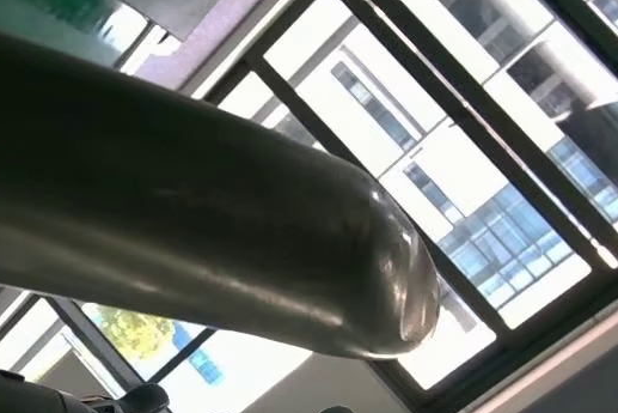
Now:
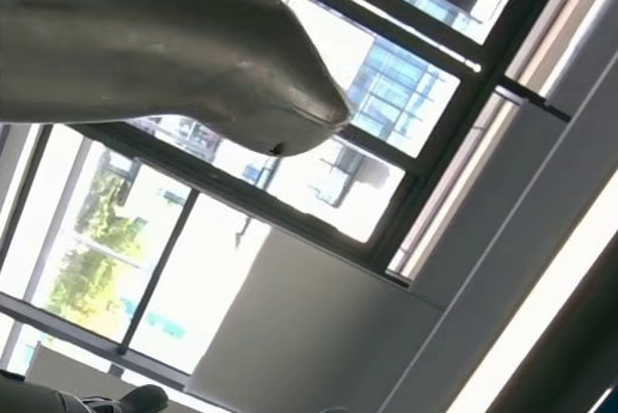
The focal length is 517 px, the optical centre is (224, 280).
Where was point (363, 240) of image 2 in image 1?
[425, 386]
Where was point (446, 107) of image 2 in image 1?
[568, 290]
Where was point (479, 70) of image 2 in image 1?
[616, 267]
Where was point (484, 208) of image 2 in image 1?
[570, 410]
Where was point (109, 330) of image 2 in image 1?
[139, 366]
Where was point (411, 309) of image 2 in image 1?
out of view
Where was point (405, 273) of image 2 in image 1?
out of view
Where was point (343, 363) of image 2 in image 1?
out of view
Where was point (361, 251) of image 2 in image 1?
[418, 398]
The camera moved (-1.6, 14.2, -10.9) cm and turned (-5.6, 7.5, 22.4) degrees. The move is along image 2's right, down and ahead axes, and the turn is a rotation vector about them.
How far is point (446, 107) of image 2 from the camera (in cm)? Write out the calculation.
Same point in image 1: (568, 290)
Lens distortion: small
Corrected for the turn = (568, 290) rotated by (5.6, -7.5, -22.4) degrees = (453, 130)
Parallax in y = 130 − 107 = 23 px
Pixels from centre = 130 − 280 = -150 px
Depth = (focal length × move down − pixels from centre × move ahead) ÷ parallax = (517 × 14.2 − (-150) × (-10.9)) ÷ 23 = (7341.4 − 1635) ÷ 23 = 5706.4 ÷ 23 = 248.1 cm
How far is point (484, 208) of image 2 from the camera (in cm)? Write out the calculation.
Same point in image 1: (570, 410)
Lens distortion: small
Corrected for the turn = (570, 410) rotated by (5.6, -7.5, -22.4) degrees = (490, 234)
Parallax in y = 234 − 208 = 26 px
Pixels from centre = 234 − 280 = -46 px
Depth = (focal length × move down − pixels from centre × move ahead) ÷ parallax = (517 × 14.2 − (-46) × (-10.9)) ÷ 26 = (7341.4 − 501.4) ÷ 26 = 6840 ÷ 26 = 263.1 cm
